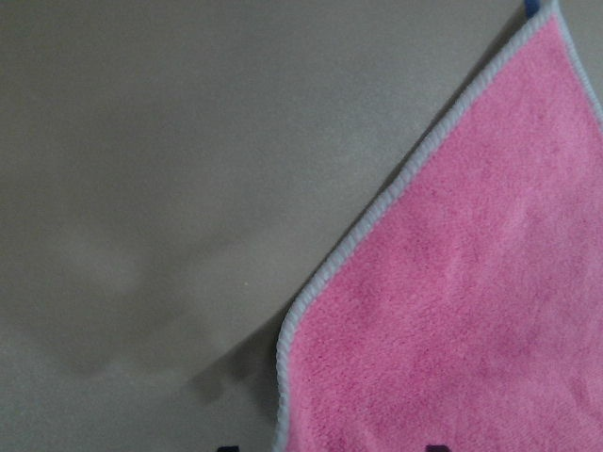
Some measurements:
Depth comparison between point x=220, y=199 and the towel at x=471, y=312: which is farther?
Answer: The towel at x=471, y=312 lies farther out.
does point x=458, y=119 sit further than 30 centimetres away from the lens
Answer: No.
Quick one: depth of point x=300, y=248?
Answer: 17.9 centimetres or so.
